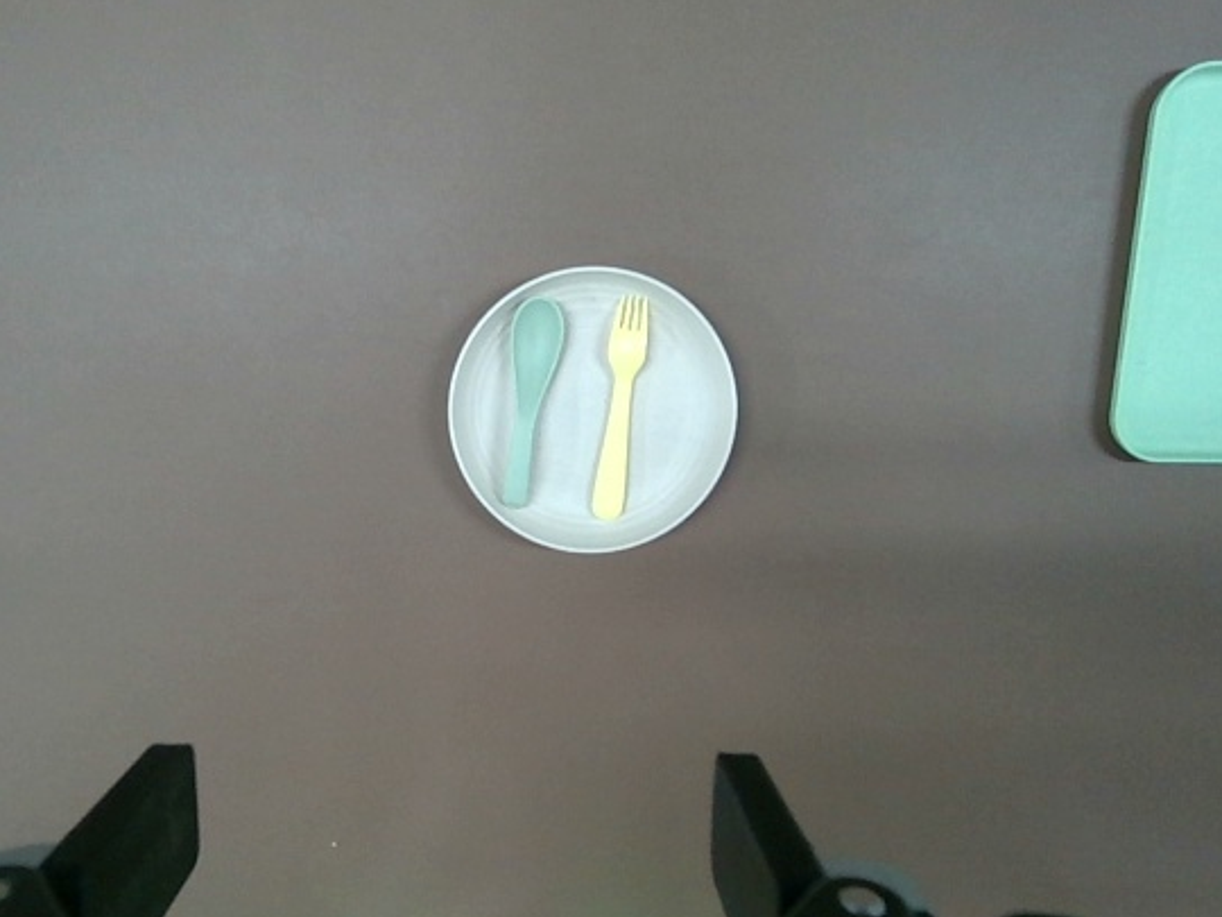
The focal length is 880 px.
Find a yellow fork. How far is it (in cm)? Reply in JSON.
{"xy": [616, 401], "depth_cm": 62.3}
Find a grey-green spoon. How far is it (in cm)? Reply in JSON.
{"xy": [526, 392], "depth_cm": 61.7}
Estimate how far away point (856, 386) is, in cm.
62.3
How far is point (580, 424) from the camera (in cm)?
63.3
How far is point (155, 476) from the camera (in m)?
0.649
